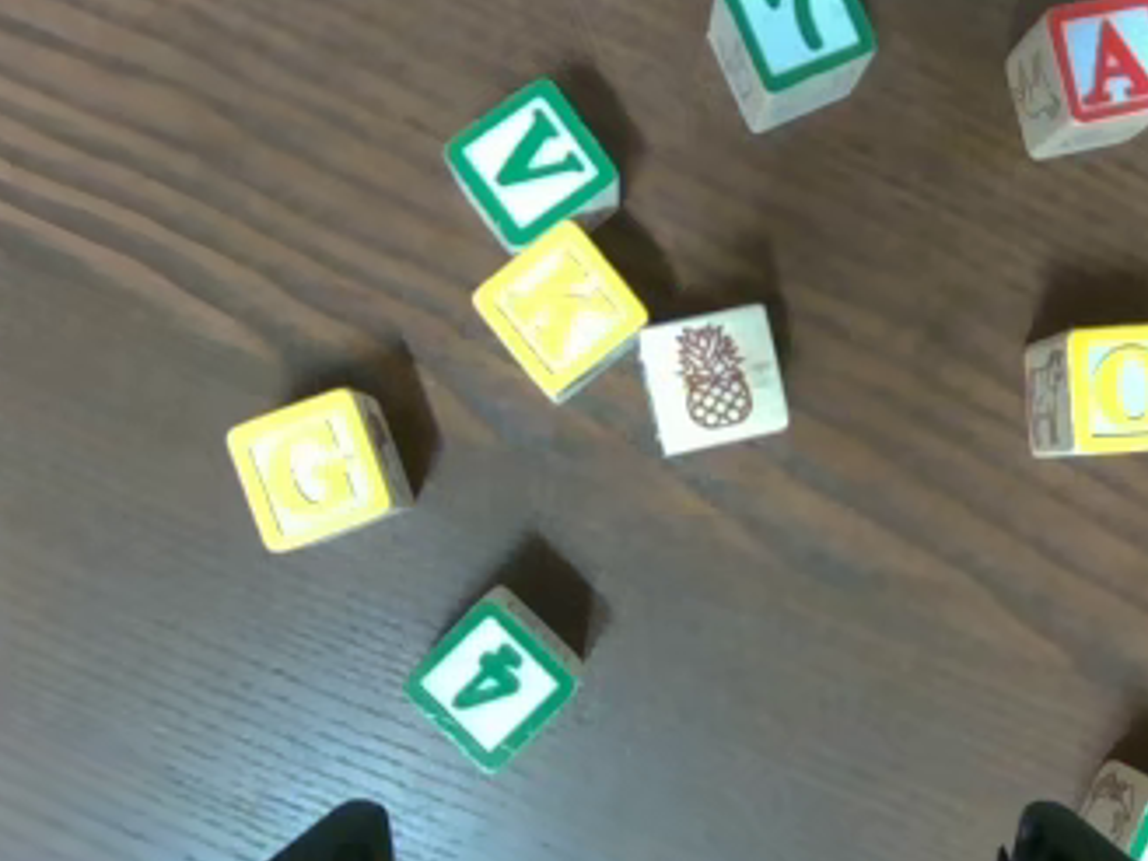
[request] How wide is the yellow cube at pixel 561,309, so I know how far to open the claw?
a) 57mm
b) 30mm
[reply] b
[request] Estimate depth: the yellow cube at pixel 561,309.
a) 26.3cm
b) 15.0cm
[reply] a
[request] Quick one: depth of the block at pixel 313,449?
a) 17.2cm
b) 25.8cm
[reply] b
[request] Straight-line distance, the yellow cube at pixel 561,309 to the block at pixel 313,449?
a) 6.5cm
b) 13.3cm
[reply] a
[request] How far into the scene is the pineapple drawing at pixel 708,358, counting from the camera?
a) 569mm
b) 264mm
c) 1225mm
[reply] b
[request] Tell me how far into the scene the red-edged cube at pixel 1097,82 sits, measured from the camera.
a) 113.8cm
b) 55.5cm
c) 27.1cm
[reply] c
